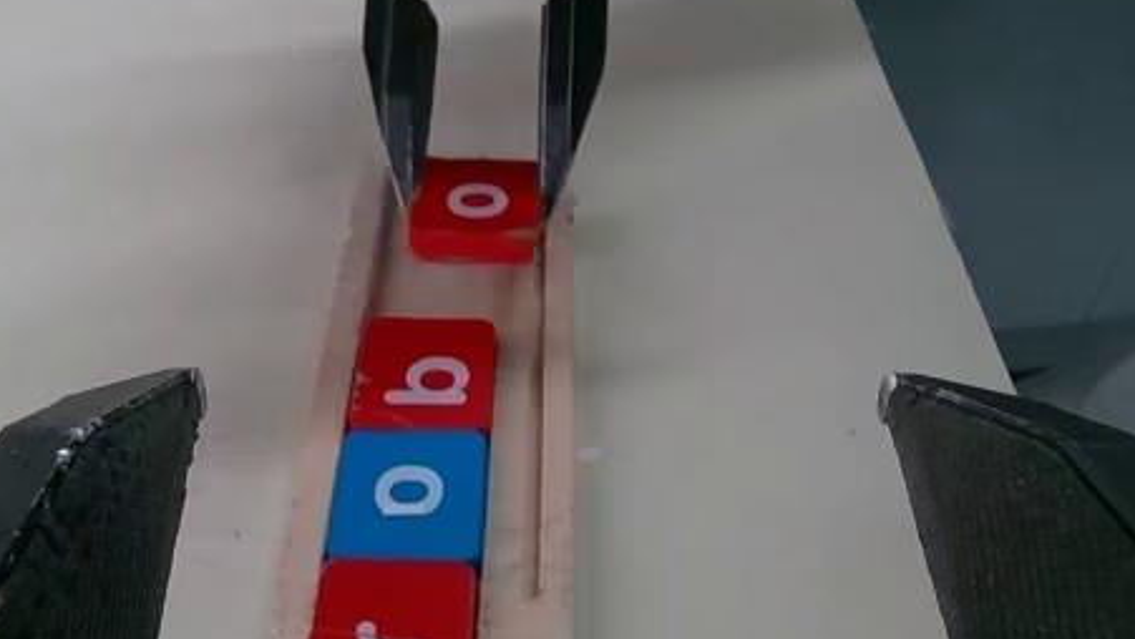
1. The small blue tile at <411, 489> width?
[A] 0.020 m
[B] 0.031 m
B
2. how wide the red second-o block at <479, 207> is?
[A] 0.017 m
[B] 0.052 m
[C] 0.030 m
C
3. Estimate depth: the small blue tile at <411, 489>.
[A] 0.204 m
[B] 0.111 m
A
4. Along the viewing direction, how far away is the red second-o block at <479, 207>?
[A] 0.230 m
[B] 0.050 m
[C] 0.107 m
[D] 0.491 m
A
